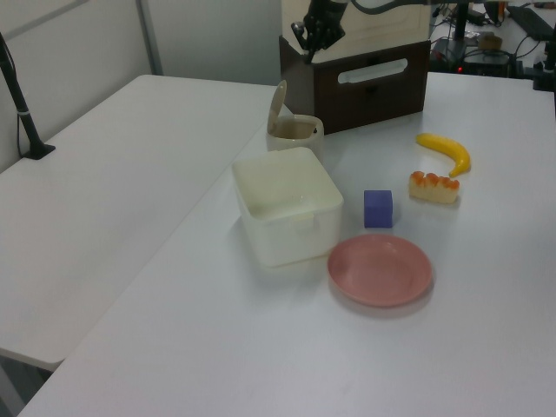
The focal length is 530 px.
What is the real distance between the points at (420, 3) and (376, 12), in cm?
8.0
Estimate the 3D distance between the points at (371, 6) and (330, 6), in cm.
15.9
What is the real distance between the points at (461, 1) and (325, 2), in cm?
29.5
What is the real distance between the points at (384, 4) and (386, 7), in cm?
0.8
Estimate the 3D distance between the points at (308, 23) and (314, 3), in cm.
4.7
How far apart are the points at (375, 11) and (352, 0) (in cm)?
4.7
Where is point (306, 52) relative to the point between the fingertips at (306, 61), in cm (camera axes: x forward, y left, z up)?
-3.2, 0.2, 1.1
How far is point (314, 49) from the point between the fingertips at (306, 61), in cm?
4.5
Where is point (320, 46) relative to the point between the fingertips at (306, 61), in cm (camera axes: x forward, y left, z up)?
-4.3, -2.9, 2.2
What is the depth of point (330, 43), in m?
1.199
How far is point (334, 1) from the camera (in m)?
1.069
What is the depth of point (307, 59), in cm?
122.4
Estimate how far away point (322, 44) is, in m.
1.204
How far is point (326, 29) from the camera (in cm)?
115.7
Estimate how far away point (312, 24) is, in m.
1.142
